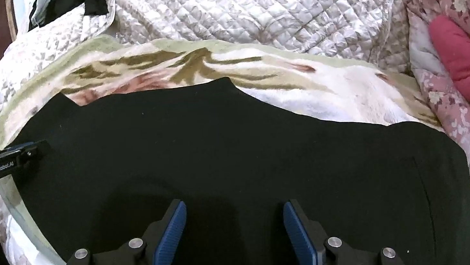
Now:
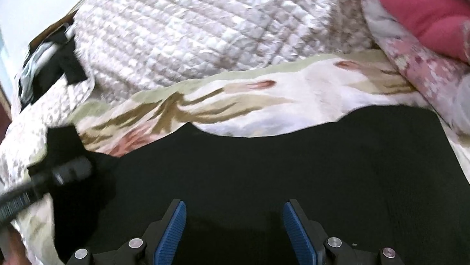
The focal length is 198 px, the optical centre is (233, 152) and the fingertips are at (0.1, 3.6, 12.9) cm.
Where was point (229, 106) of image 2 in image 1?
[268, 76]
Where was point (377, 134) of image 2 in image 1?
[424, 150]
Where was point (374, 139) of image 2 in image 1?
[422, 154]
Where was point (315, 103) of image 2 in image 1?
[355, 103]
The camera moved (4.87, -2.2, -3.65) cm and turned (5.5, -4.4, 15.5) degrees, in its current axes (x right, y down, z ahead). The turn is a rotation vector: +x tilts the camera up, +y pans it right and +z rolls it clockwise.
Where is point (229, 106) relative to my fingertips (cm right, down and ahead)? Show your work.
Same point in image 1: (268, 76)
Lens distortion: small
Corrected for the turn = (268, 76) rotated by (-5.5, 4.4, -15.5) degrees = (264, 88)
Disparity in x = 264 - 229 = 35 px
Pixels from centre = 264 - 233 = 31 px
Depth = (focal length × move right - pixels from centre × move ahead) / disparity = (198 × 4.87 - 31 × (-3.65)) / 35 = (964.26 - (-113.15)) / 35 = 1077.41 / 35 = 30.8 cm
Right of the camera ≈ -0.6 cm
Down from the camera ≈ -7.4 cm
From the fingertips = (right, down, depth) - fingertips = (-0.6, -7.4, 30.8) - (0.1, 3.6, 12.9) = (-0.7, -11.0, 17.9) cm
Between the fingers? no
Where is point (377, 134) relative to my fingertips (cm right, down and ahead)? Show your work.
Same point in image 1: (424, 150)
Lens distortion: too large to triangulate
Depth ≈ 13.8 cm
Right of the camera ≈ 12.5 cm
Down from the camera ≈ -1.6 cm
From the fingertips = (right, down, depth) - fingertips = (12.5, -1.6, 13.8) - (0.1, 3.6, 12.9) = (12.4, -5.2, 0.9) cm
Between the fingers? no
